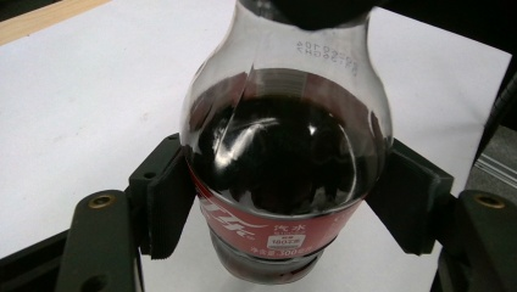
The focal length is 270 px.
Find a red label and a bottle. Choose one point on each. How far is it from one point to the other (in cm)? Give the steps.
Red label: at (270, 239), depth ≈ 8.0 cm
Bottle: at (285, 134), depth ≈ 6.6 cm
Offset across the image ≈ 3.1 cm
Depth offset = 8.0 − 6.6 = 1.4 cm
Total distance = √(offset across the image² + depth offset²) = √(3.1² + 1.4²) = 3.4 cm
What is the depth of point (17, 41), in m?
0.32
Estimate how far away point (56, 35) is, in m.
0.33
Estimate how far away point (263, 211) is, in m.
0.07
